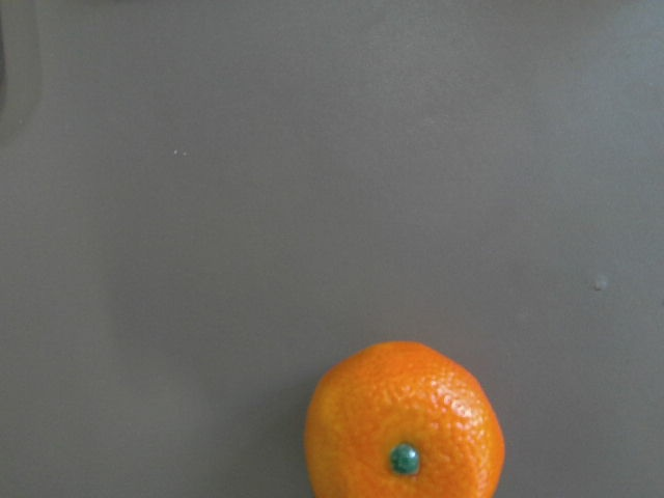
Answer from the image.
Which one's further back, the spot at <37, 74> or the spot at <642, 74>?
the spot at <37, 74>
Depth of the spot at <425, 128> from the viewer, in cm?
about 22.1 centimeters
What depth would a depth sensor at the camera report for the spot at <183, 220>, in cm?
about 23.1 centimeters
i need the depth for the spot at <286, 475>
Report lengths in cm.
about 21.1 centimeters
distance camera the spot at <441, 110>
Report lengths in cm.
about 22.1 centimeters
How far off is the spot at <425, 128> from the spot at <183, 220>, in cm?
about 12.3 centimeters
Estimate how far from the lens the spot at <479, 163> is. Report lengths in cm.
about 21.6 centimeters
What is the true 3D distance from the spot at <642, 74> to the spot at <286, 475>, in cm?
about 23.8 centimeters
